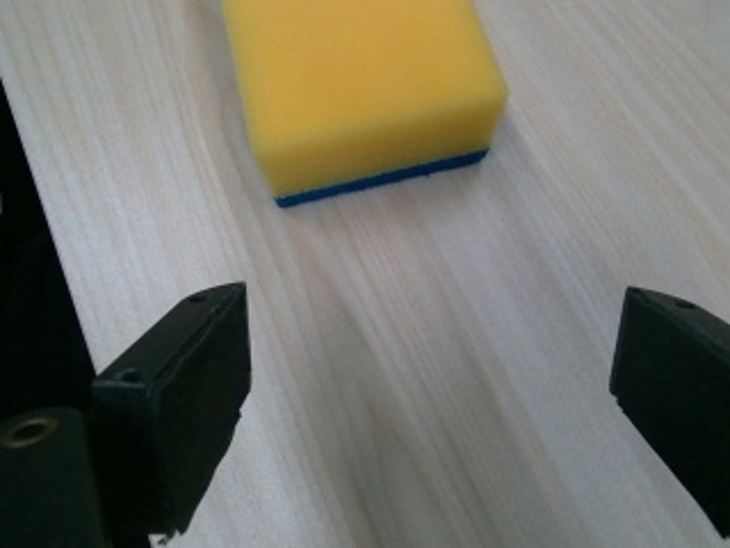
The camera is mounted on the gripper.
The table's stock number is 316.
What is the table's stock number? The table's stock number is 316.
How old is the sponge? Can't tell from the photo.
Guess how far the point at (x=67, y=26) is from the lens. Approx. 17.8cm
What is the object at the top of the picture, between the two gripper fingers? A sponge.
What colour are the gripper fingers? Black.
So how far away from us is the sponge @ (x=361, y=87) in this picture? Approx. 12.9cm
